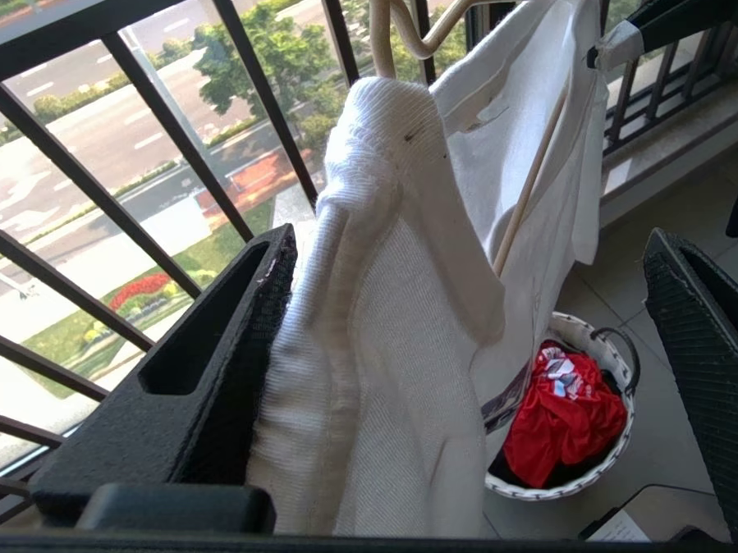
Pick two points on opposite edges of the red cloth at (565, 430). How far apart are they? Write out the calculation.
True span ≈ 24.2 cm
Edge pixels: (550, 474), (592, 359)
Span in the image = sqrt((592 - 550)^2 + (474 - 359)^2) = 122 px
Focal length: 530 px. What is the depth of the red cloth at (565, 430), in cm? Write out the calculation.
Distance from the camera = focal length * true span / span in the image = 530 * 24.2 / 122 = 105.1 cm
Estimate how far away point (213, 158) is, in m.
0.853
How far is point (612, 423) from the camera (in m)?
1.002
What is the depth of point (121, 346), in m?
1.042
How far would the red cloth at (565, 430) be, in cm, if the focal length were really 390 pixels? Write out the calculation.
Distance from the camera = focal length * true span / span in the image = 390 * 24.2 / 122 = 77.4 cm
